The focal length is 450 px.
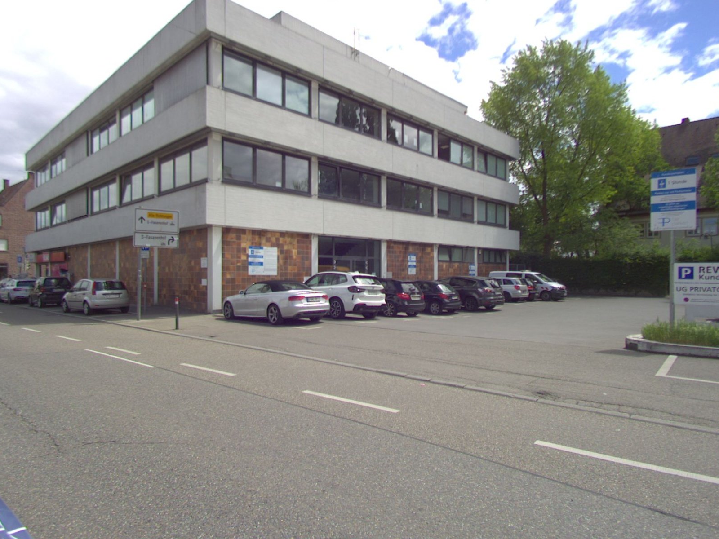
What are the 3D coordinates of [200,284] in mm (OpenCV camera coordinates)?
(-6489, 578, 17950)

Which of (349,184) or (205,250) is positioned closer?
(205,250)

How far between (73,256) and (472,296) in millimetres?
26781

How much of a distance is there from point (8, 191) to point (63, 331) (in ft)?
198

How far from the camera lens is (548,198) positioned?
145ft

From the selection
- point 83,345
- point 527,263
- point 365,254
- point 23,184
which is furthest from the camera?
point 23,184

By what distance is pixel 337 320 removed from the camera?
1544 cm

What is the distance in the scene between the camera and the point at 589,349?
361 inches

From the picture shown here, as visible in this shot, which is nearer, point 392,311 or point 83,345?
point 83,345

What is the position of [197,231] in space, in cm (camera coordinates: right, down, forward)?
(-669, -150, 1815)

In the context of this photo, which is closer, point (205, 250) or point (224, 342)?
point (224, 342)

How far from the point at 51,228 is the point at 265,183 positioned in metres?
22.6

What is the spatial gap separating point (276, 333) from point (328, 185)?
62.2 ft

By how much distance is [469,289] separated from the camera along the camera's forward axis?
21.9 metres

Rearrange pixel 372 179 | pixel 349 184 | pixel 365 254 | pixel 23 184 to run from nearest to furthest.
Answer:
1. pixel 372 179
2. pixel 349 184
3. pixel 365 254
4. pixel 23 184

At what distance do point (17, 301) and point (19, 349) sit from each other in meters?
19.7

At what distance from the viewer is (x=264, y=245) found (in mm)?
19309

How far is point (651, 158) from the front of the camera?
174 ft

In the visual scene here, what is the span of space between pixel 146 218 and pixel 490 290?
49.6 ft

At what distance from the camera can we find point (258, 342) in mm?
10415

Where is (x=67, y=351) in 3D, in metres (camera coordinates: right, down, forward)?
(-6.05, 1.65, 8.98)

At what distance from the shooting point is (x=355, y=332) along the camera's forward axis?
39.5ft

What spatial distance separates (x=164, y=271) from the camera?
20309 millimetres
